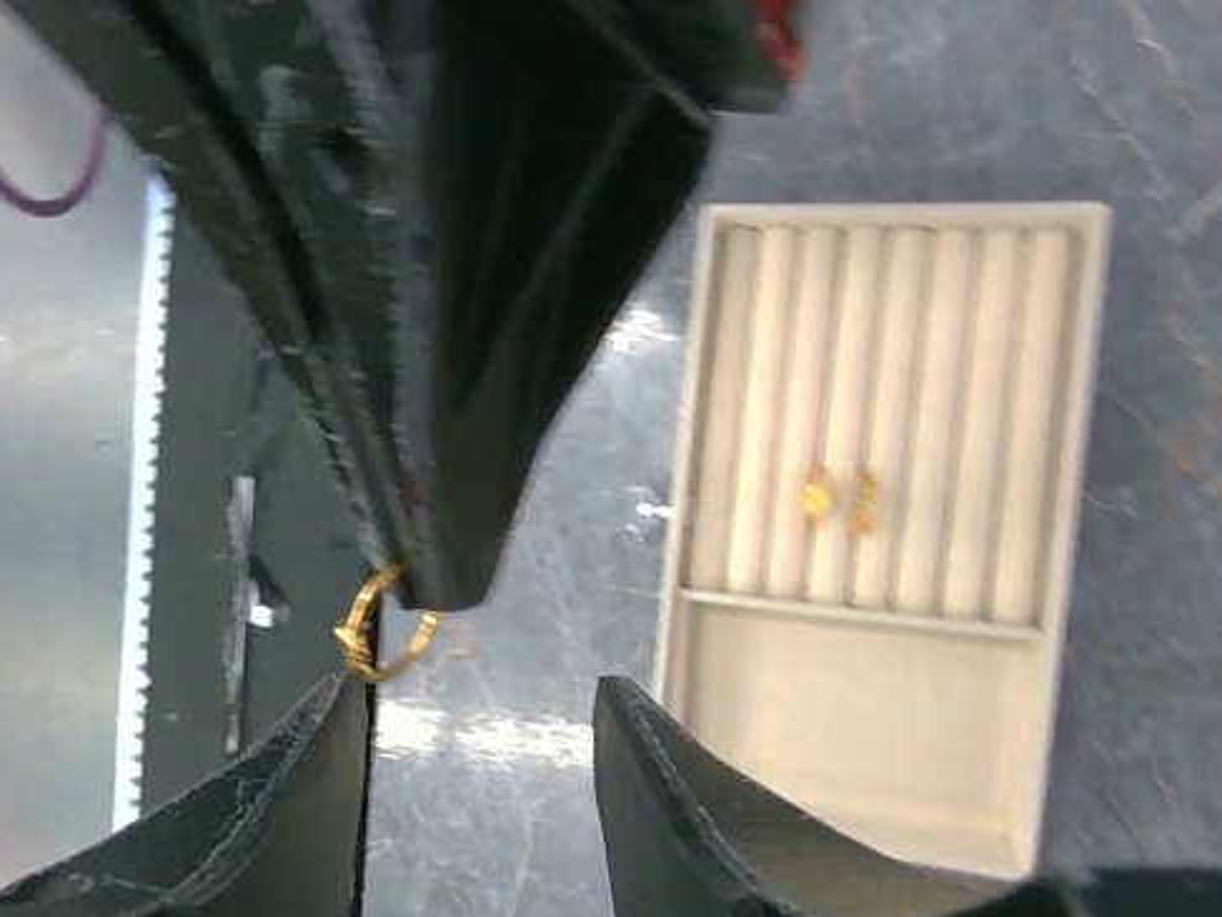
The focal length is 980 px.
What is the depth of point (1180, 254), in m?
0.337
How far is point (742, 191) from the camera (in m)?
0.384
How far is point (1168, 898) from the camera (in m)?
0.035
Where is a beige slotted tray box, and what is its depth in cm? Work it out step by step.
Pixel: (905, 347)
Edge pixels: (675, 497), (1073, 543)
Size in pixels = √((1073 - 675)² + (543 - 497)²) = 401 px
Physical size ≈ 13.4 cm
Distance = focal length · physical size / size in pixels = 980 · 13.4 / 401 = 32.7 cm
